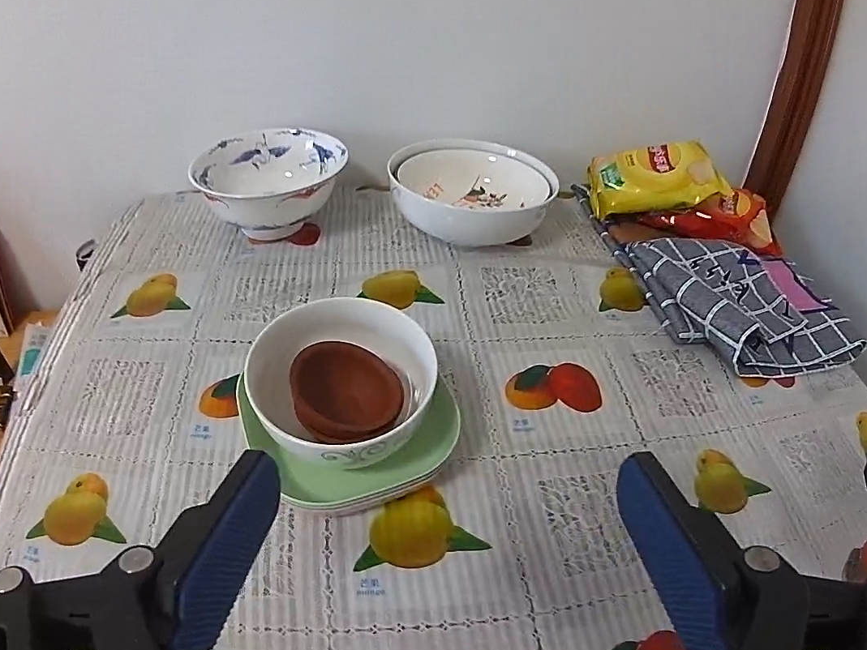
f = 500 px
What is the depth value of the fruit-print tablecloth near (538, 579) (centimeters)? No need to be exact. 29 centimeters.
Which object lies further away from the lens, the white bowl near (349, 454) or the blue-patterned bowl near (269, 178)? The farther one is the blue-patterned bowl.
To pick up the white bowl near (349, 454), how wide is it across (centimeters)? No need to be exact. It measures about 12 centimeters.
